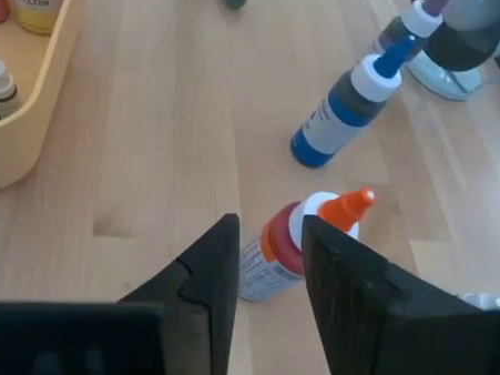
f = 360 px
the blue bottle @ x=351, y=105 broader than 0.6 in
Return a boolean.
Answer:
True
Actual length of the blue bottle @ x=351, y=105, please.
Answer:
4.4 in.
